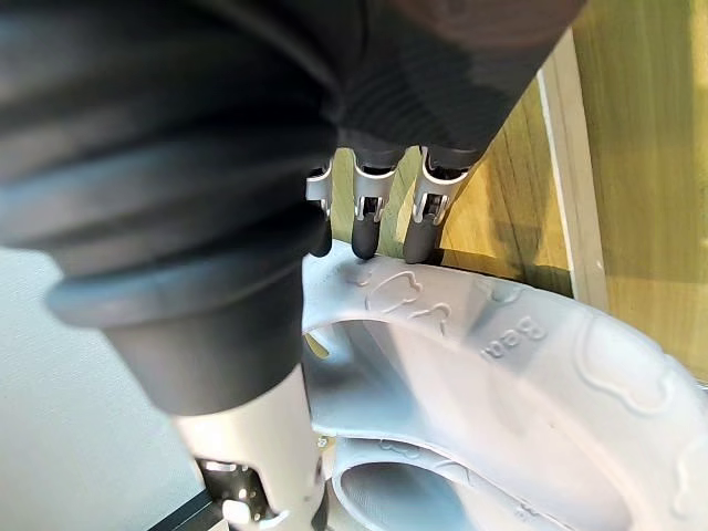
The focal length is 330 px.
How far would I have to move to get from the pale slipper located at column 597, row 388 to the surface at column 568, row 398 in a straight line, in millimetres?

approx. 9 mm

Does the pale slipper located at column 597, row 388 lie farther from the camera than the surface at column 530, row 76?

yes

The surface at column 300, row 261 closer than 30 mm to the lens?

no

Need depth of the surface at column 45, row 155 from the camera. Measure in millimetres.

approx. 35 mm

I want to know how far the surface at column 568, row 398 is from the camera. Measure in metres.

approx. 0.10 m

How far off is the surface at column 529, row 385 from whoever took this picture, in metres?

approx. 0.10 m

